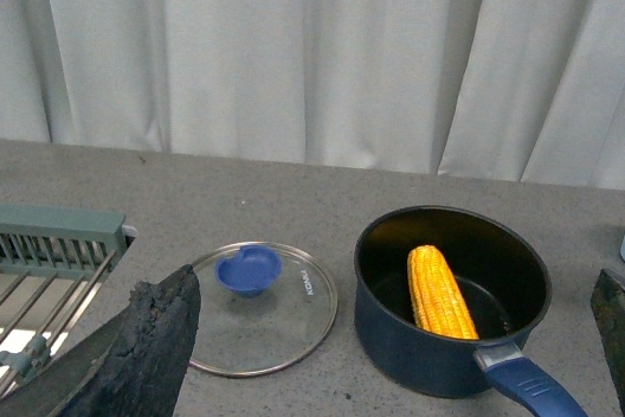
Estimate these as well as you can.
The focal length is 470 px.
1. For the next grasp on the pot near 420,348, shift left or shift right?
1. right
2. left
1
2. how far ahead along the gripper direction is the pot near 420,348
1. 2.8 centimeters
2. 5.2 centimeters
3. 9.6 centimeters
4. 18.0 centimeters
4
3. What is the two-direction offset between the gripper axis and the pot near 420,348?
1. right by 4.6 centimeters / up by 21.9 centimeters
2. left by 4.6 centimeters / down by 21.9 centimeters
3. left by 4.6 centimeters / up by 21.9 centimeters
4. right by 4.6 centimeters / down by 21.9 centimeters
4
